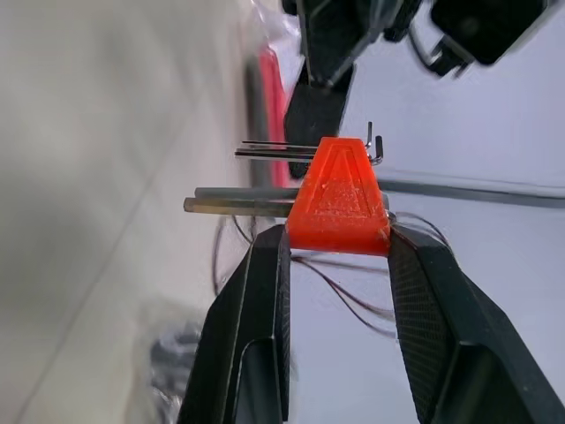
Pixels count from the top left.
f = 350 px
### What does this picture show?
A black two-fingered gripper holds an orange plastic piece with metal rods or hex keys sticking out of it, above a pale surface.

### How far off is the surface at (513, 29) from whoever took this picture?
roughly 0.145 meters

### Which is nearer to us in this shot, the surface at (142, 186) or the surface at (279, 361)?
the surface at (279, 361)

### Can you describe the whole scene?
Two black gripper fingers with ridged pads pinch an orange, tapered plastic piece fitted with several metal rods, some of them bent at the end. Behind it are a blurry beige surface on the left and a pale whitish area on the right, with thin dark wires between them. A red or pink object and some black equipment are near the top, and a blurry clear or silvery item is at the lower left.

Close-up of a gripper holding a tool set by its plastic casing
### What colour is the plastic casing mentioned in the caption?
Orange

### What depth does the camera see the point at (337, 200) at?
roughly 0.105 meters

